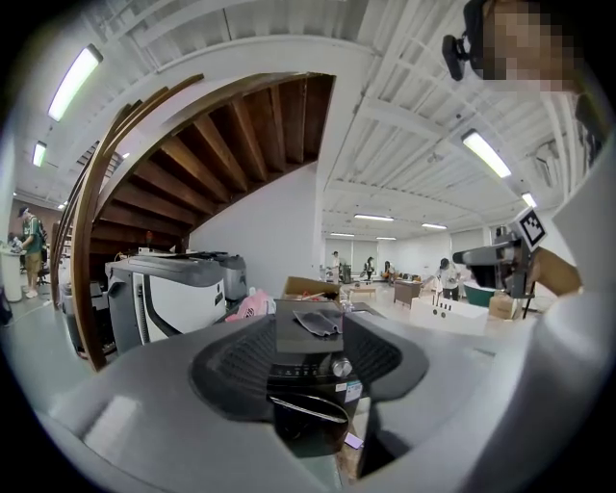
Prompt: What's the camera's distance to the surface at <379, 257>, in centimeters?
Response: It's roughly 513.0cm from the lens.

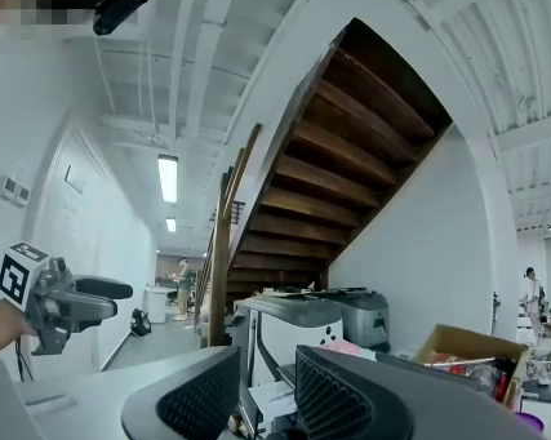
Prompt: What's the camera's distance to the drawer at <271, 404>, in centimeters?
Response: It's roughly 44.8cm from the lens.

